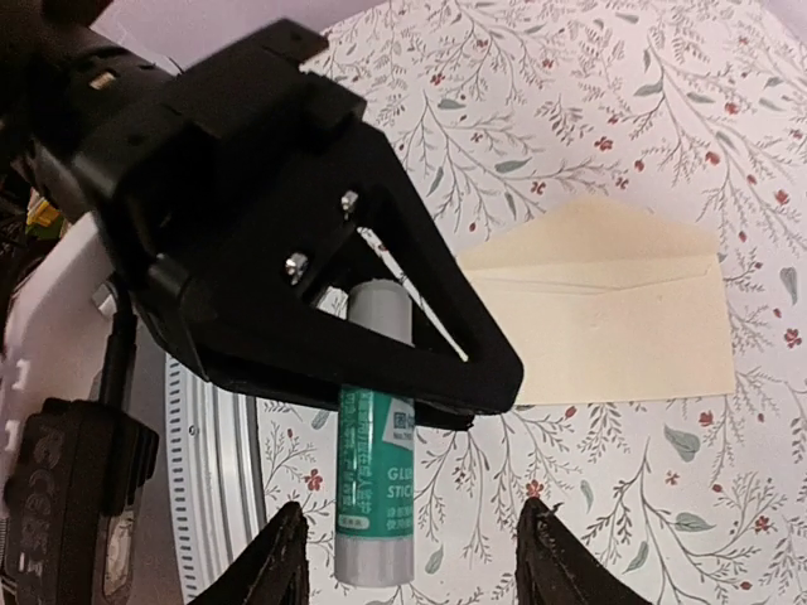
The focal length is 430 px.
[request] Which way, rightward or leftward in the camera's view, must the envelope located at column 603, row 290 be slid to knock into the glue stick located at column 373, row 557?
[reply] Leftward.
[request] A rangefinder aimed at the glue stick located at column 373, row 557 accidentally measured the envelope located at column 603, row 290 instead. Is the resulting reading for the glue stick located at column 373, row 557 too low or too high?
[reply] Too high.
[request] If a tool sweeps the glue stick located at column 373, row 557 leftward in the camera image, does the glue stick located at column 373, row 557 get closer to the envelope located at column 603, row 290?
[reply] No.
[request] If a radar at the camera scanned the scene, which of the glue stick located at column 373, row 557 or the envelope located at column 603, row 290 would give the shorter echo delay?
[reply] The glue stick.
